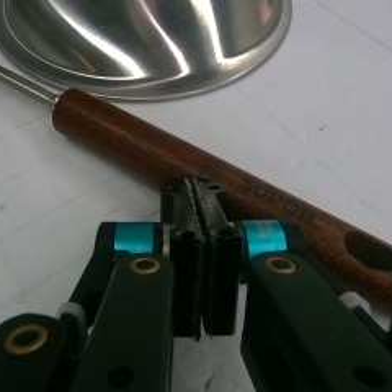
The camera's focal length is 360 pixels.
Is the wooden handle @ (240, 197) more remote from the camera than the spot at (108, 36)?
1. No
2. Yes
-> 1
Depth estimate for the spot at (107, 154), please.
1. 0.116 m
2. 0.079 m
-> 1
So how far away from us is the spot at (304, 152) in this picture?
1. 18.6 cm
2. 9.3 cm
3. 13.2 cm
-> 3
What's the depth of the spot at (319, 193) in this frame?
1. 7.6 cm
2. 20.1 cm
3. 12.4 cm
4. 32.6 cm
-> 3
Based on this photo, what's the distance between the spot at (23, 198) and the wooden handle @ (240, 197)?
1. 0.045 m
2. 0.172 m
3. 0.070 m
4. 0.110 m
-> 3
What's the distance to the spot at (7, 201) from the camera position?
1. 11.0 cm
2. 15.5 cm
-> 1
